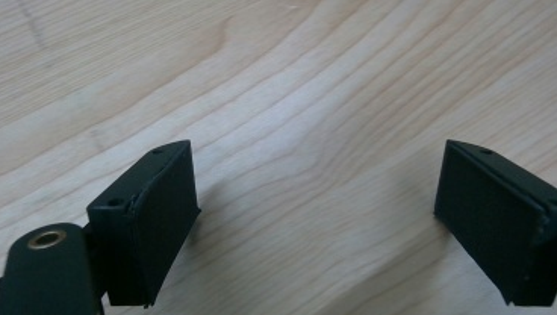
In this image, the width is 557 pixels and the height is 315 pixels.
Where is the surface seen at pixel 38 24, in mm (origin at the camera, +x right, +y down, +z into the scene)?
(-103, -57, 143)

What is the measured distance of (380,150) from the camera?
0.111m

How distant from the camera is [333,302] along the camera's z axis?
0.093 m

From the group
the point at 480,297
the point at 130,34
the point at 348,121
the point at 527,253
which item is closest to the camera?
the point at 527,253

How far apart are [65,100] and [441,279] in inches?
5.68

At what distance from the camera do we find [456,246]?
0.320ft

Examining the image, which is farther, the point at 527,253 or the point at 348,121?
the point at 348,121

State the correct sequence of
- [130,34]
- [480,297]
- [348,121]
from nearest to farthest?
[480,297] < [348,121] < [130,34]

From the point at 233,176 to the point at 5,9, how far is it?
0.434 feet

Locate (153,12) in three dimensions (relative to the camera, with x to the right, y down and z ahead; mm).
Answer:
(-54, -63, 142)

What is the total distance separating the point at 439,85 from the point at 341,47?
0.132 ft

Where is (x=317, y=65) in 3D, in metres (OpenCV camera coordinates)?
(0.015, -0.036, 0.127)

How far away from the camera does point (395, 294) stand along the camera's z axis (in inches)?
3.67

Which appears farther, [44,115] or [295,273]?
[44,115]

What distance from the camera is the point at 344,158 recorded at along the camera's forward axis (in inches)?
4.36

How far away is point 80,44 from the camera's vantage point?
0.137 m

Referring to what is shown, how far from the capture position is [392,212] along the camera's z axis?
10.3cm

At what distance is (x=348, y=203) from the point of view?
105 millimetres

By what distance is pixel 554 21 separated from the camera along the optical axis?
129 mm

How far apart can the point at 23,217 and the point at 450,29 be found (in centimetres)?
17.0

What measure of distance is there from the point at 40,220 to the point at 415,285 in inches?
4.69

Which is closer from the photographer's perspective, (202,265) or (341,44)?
(202,265)

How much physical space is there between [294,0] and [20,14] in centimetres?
12.0
